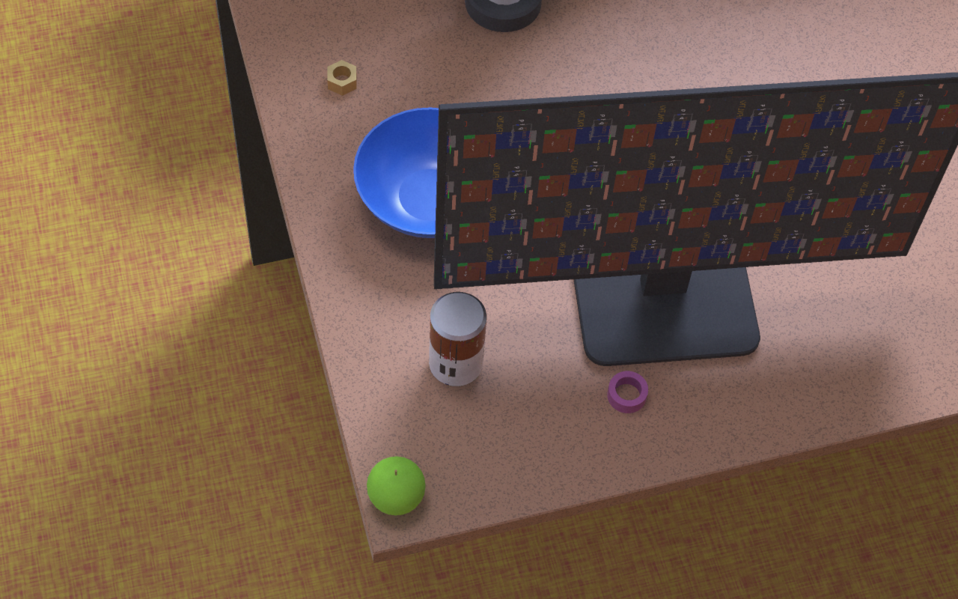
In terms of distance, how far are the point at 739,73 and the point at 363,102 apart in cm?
51.2

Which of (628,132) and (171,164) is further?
(171,164)

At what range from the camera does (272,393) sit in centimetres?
309.1

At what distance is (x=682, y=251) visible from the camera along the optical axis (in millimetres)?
2121

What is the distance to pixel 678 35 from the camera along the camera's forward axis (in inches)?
96.49

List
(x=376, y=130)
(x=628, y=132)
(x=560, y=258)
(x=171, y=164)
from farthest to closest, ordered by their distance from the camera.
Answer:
1. (x=171, y=164)
2. (x=376, y=130)
3. (x=560, y=258)
4. (x=628, y=132)

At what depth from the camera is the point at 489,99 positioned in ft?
7.821

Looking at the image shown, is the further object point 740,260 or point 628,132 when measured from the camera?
point 740,260

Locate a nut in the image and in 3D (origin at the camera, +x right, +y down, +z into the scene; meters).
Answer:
(341, 70), at (-0.184, -0.306, 2.386)

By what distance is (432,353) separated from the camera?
2120 mm

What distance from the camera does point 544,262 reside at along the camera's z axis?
2.111 m

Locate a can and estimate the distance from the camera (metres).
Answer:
[457, 338], 2.059 metres

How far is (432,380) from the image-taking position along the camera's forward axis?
2.166 m

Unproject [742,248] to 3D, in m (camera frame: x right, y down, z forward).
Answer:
(0.315, -0.061, 2.130)

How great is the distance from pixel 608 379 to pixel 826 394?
0.878 ft

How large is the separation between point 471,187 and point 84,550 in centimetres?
128.4

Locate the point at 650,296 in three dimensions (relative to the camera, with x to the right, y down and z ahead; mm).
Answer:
(214, -4, 2226)

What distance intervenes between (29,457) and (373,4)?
1068 mm

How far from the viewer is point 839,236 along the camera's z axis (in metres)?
2.130
